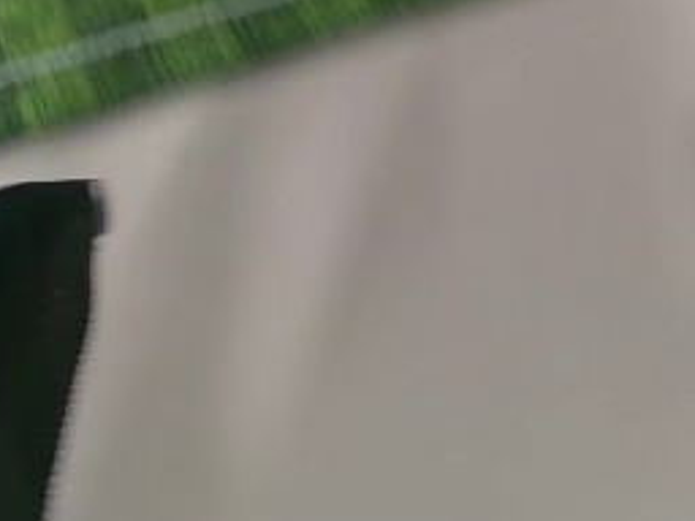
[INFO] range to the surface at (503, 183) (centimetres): 16.5
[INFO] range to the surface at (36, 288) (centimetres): 8.8
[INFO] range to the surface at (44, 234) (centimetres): 8.8
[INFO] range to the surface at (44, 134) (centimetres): 17.1
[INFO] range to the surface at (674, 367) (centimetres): 14.7
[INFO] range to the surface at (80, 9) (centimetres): 18.4
